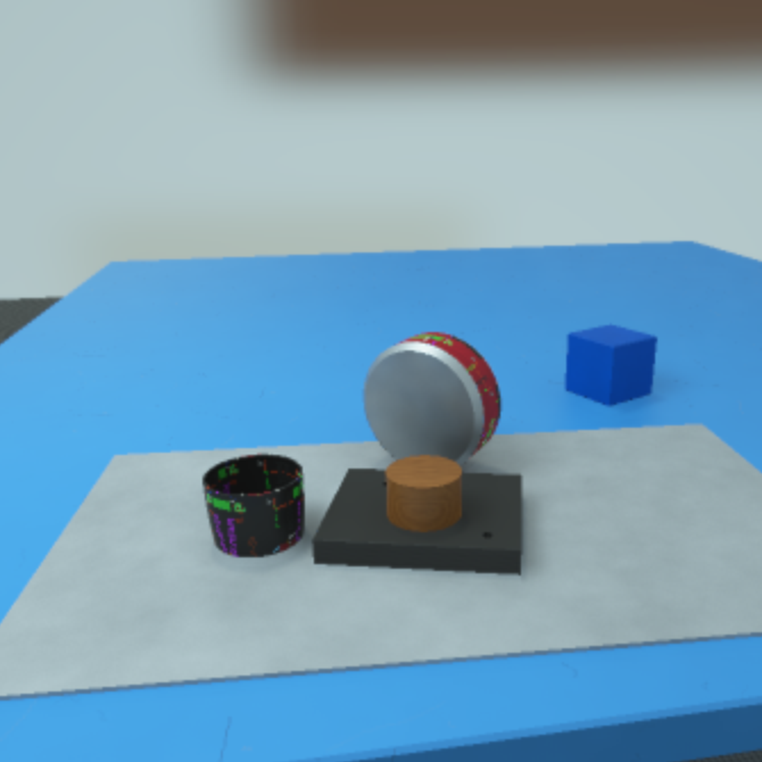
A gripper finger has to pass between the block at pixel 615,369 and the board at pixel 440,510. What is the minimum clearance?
18 cm
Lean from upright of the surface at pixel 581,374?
0°
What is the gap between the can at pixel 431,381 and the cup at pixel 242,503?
8 cm
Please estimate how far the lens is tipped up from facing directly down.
72°
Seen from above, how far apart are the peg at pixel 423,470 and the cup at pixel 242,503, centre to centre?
9 cm
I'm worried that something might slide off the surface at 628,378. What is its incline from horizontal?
90°
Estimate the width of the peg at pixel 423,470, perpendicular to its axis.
4 cm
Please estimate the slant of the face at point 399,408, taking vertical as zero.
0°
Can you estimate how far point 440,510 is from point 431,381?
10 cm
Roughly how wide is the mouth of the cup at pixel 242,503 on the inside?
5 cm
